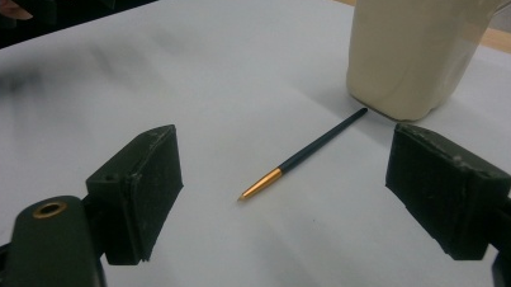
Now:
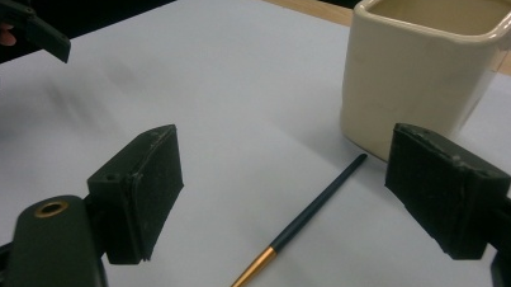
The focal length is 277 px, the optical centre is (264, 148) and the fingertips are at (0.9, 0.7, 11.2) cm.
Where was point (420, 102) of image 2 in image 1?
[411, 55]
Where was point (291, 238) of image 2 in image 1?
[295, 164]
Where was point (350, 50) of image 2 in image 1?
[356, 15]
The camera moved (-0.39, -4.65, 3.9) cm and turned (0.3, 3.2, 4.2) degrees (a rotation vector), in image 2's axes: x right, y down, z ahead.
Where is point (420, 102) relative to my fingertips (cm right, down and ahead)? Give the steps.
Same point in image 1: (411, 55)
Lens distortion: small
With the camera's turn undone = (411, 55) rotated by (-0.3, -3.2, -4.2) degrees = (385, 49)
Shift in y = 49 - 102 = -53 px
Pixels from centre = 49 - 148 = -99 px
Depth = (focal length * move down - pixels from centre * move ahead) / shift = (277 * (-4.65) - (-99) * 3.9) / (-53) = (-1288.05 - (-386.1)) / (-53) = -901.95 / (-53) = 17.0 cm
Right of the camera = (x - centre x) * depth / focal length = (420 - 264) * 17.0 / 277 = 9.6 cm
Down from the camera = (y - centre y) * depth / focal length = (102 - 148) * 17.0 / 277 = -2.8 cm
Offset = (right, down, depth) - fingertips = (9.6, -2.8, 17.0) - (0.9, 0.7, 11.2) = (8.7, -3.5, 5.8) cm
Would closing now pinch that exact spot? no
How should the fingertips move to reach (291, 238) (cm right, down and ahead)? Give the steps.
Same point in image 1: (295, 164)
Lens distortion: small
With the camera's turn undone = (295, 164) rotated by (-0.3, -3.2, -4.2) degrees = (281, 164)
Shift in y = 164 - 238 = -74 px
Pixels from centre = 164 - 148 = 16 px
Depth = (focal length * move down - pixels from centre * move ahead) / shift = (277 * (-4.65) - 16 * 3.9) / (-74) = (-1288.05 - 62.4) / (-74) = -1350.45 / (-74) = 18.2 cm
Right of the camera = (x - centre x) * depth / focal length = (291 - 264) * 18.2 / 277 = 1.8 cm
Down from the camera = (y - centre y) * depth / focal length = (238 - 148) * 18.2 / 277 = 5.9 cm
Offset = (right, down, depth) - fingertips = (1.8, 5.9, 18.2) - (0.9, 0.7, 11.2) = (0.9, 5.2, 7.0) cm
Would closing now pinch that exact spot? no
